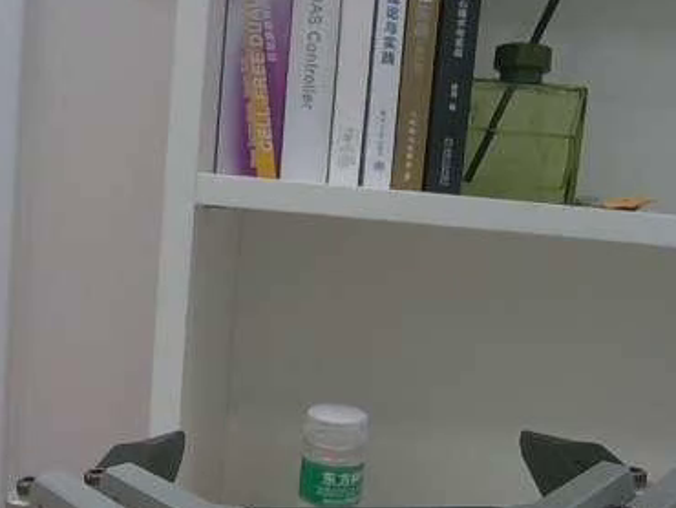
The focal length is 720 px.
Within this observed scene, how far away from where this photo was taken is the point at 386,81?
1.512ft

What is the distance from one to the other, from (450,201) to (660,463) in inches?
16.45

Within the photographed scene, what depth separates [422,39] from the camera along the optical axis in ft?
1.507

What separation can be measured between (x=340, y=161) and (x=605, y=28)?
328 mm

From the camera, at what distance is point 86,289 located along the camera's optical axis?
0.663 metres

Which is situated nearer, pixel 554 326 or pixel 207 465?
pixel 207 465

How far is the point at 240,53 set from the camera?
46.5 centimetres

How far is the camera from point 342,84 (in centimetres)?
46.1

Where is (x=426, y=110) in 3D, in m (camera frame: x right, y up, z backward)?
(0.056, 0.091, -0.462)

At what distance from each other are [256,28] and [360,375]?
33.4 cm

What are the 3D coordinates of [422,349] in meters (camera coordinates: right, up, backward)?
(0.078, -0.089, -0.665)

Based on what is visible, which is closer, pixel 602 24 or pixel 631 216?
pixel 631 216

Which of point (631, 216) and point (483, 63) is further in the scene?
point (483, 63)

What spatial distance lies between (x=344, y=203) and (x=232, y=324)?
0.272 metres

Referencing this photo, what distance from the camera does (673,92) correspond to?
0.651m

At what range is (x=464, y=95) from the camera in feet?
1.518

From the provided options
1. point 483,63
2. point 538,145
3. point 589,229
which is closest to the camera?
point 589,229

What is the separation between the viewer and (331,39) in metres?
0.464

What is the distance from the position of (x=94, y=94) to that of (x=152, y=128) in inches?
2.42

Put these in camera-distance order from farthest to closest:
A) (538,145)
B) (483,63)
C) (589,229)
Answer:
(483,63), (538,145), (589,229)

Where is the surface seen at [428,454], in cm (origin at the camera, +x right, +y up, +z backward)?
(8.4, -18.8, -67.1)

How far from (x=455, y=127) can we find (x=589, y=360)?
31.5 cm

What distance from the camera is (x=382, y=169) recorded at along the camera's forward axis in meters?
0.464
